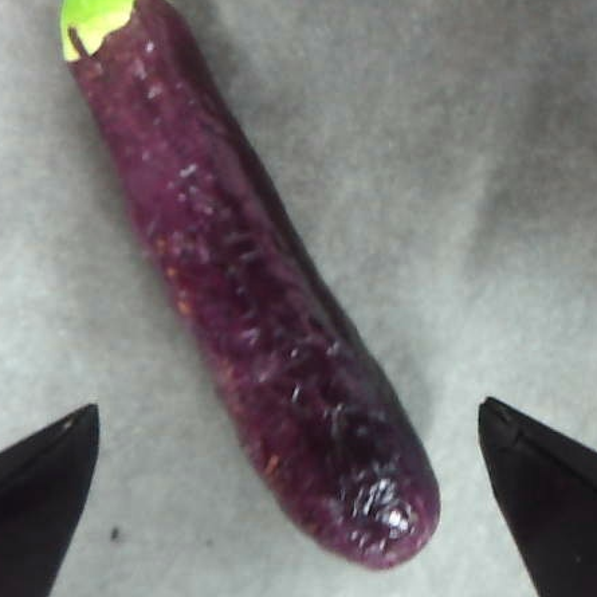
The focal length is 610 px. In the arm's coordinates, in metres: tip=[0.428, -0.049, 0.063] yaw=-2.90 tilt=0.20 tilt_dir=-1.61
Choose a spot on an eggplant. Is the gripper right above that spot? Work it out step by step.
Eggplant: pixel (255, 297)
Spot straight below the gripper: (288, 400)
Gap right in the image ≈ -0.007 m
Gap up in the image ≈ 0.024 m
Image right, in the arm's axes = (cos(yaw), sin(yaw)) = (cos(-2.90), sin(-2.90)) = (-0.971, -0.239)
Image up, in the arm's axes = (-sin(yaw), cos(yaw)) = (0.239, -0.971)
Move = gap right × image right + gap up × image up = -0.007 × (-0.971, -0.239) + 0.024 × (0.239, -0.971) = (0.013, -0.022) m
Goal = tip + move = (0.428, -0.049) + (0.013, -0.022) = (0.441, -0.071) m
Distance to move = √(0.013² + (-0.022)²) = 0.026 m
Lined up (within 0.02 m)? 0.026 ≥ 0.02, so no
